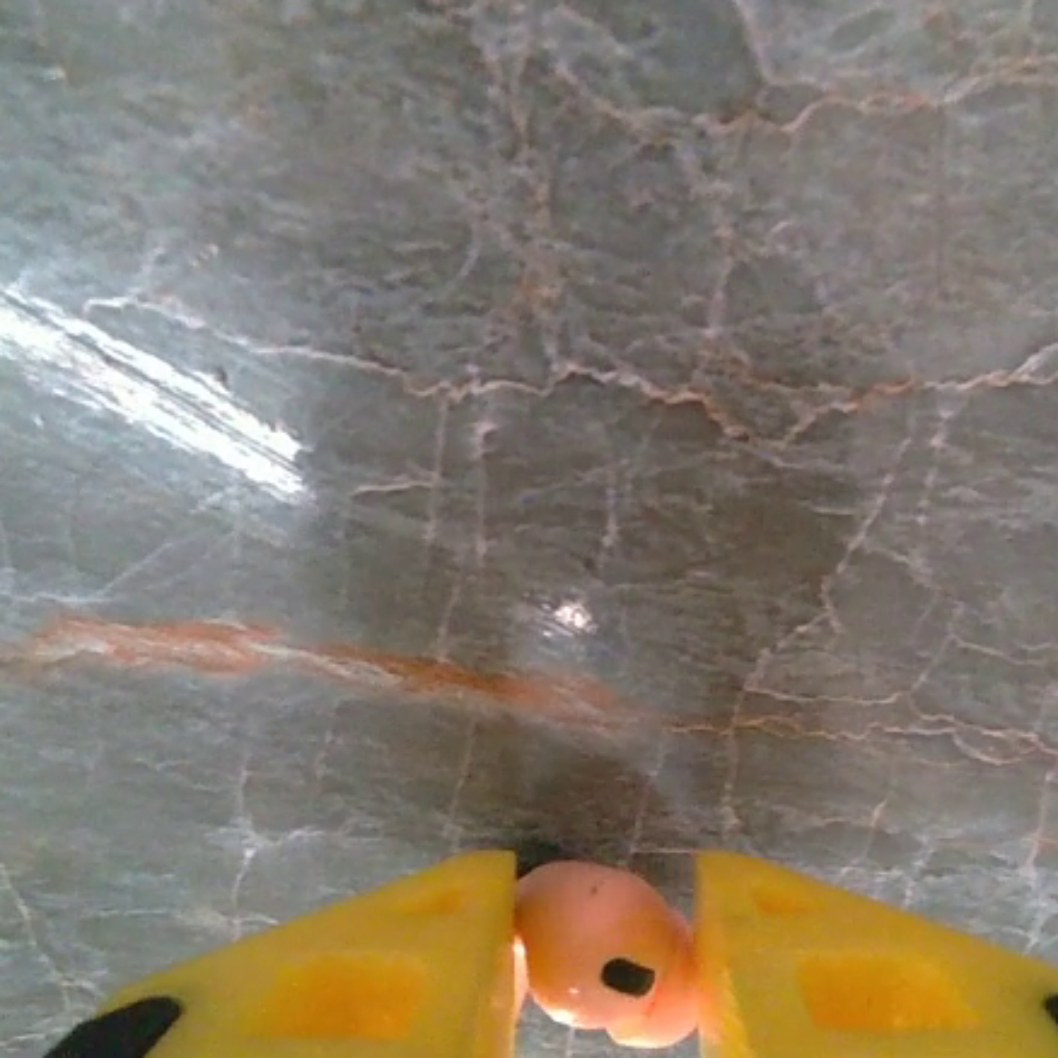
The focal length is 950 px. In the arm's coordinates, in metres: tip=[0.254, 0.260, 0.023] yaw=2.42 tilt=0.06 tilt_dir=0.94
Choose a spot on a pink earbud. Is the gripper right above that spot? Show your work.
Pink earbud: at (605, 952)
Where the gripper would land: (610, 895)
Gap right in the image ≈ 0.000 m
Gap up in the image ≈ 0.000 m
Image right, in the arm's axes = (cos(yaw), sin(yaw)) = (cos(2.42), sin(2.42)) = (-0.751, 0.661)
Image up, in the arm's axes = (-sin(yaw), cos(yaw)) = (-0.661, -0.751)
Move = gap right × image right + gap up × image up = 0.000 × (-0.751, 0.661) + 0.000 × (-0.661, -0.751) = (0.000, 0.000) m
Target = tip + move = (0.254, 0.260) + (0.000, 0.000) = (0.254, 0.260) m
Distance to move = √(0.000² + 0.000²) = 0.000 m
Lined up (within 0.02 m)? 0.000 < 0.02, so yes
